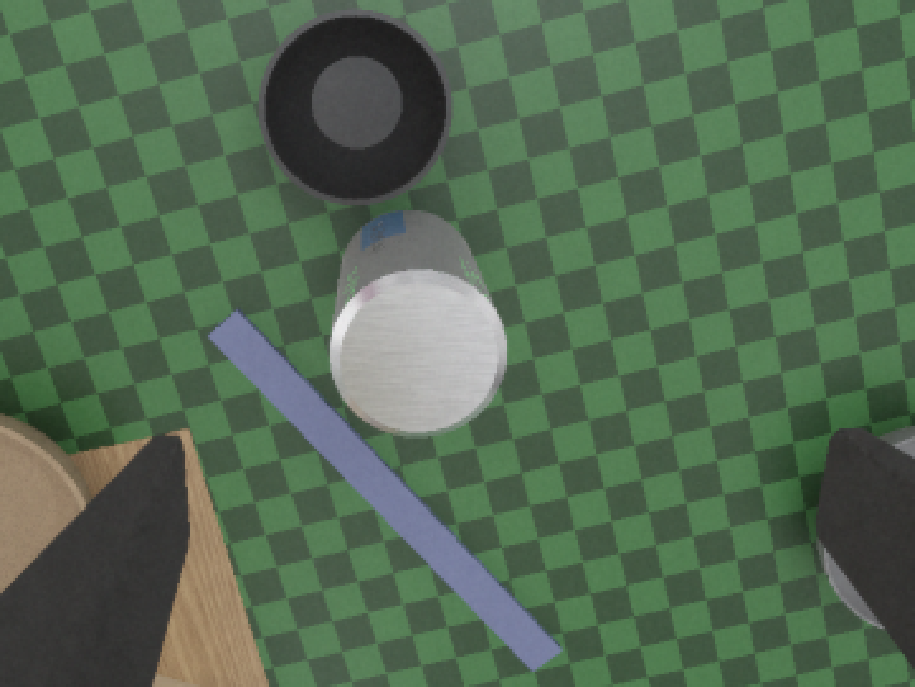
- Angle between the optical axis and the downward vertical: 20°
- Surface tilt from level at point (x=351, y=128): 0°
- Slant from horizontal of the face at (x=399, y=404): 0°
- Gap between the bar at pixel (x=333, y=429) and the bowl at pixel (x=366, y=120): 8 centimeters
